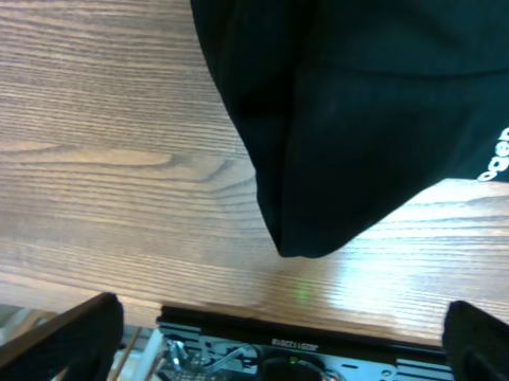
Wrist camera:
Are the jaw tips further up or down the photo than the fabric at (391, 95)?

In the photo, the jaw tips appear further down.

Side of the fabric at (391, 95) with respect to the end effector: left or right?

From what I can see, right.

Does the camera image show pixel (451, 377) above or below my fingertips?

Pixel (451, 377) appears below the fingertips in the camera image.

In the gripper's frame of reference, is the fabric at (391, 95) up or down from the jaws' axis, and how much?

Go 38 mm up.

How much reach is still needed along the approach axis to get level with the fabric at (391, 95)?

Estimated 115 mm.

